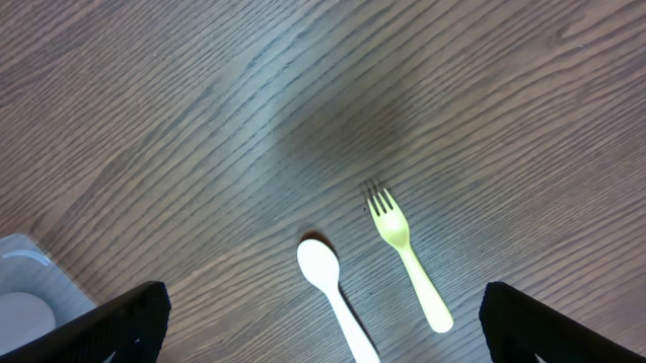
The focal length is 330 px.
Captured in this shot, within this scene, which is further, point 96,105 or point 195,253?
point 195,253

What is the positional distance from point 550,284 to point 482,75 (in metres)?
0.206

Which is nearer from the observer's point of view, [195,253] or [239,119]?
[239,119]

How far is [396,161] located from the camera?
273mm

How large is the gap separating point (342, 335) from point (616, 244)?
0.863ft

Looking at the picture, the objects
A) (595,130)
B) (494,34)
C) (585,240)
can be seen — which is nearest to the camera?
(494,34)

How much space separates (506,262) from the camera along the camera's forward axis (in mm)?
300

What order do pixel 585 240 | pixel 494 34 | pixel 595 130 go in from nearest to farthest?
pixel 494 34 → pixel 595 130 → pixel 585 240

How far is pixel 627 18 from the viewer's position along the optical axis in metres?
0.244

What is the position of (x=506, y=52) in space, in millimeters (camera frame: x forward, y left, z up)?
(250, -140, 99)

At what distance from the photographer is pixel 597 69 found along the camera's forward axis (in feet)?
0.832

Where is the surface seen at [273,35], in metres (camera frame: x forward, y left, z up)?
(0.245, 0.037, 0.109)

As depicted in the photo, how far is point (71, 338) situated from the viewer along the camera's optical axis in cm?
6.2

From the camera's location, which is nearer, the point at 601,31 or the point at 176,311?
the point at 601,31

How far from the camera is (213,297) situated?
30.9 cm

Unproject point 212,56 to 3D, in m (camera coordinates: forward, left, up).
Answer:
(0.249, 0.084, 0.096)

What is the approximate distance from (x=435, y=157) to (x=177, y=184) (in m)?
0.217

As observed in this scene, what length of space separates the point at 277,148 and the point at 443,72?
143 millimetres

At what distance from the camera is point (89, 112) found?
0.260 meters

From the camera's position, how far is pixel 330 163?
0.896ft

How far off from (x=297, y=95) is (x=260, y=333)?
0.228 m

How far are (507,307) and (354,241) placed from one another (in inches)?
8.43

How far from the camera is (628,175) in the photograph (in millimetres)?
278
